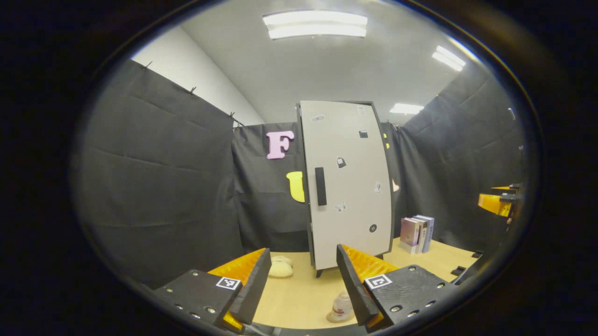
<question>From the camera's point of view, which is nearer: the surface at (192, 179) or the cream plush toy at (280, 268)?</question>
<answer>The cream plush toy at (280, 268)</answer>
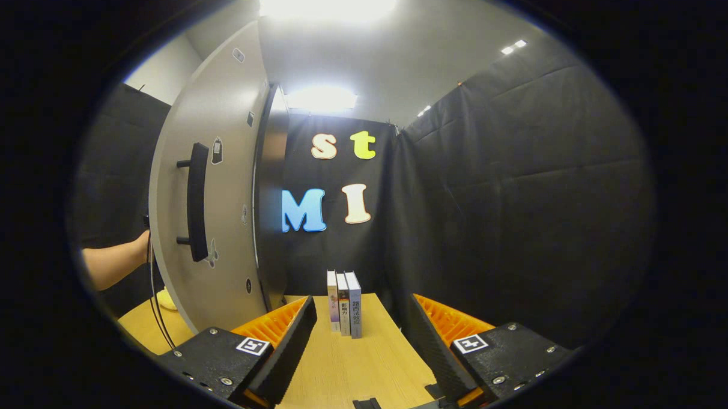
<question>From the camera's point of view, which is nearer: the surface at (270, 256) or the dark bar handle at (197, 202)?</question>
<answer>The dark bar handle at (197, 202)</answer>
